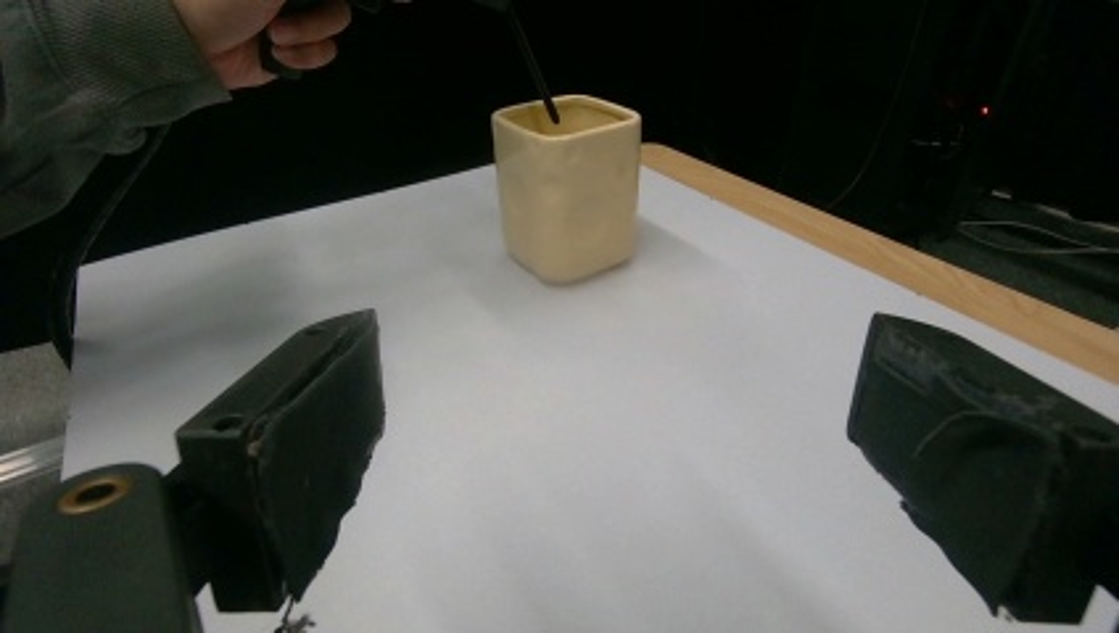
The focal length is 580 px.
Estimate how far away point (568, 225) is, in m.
0.381
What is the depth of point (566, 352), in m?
0.354
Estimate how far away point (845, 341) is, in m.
0.354
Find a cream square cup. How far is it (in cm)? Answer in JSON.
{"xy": [568, 164], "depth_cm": 35.5}
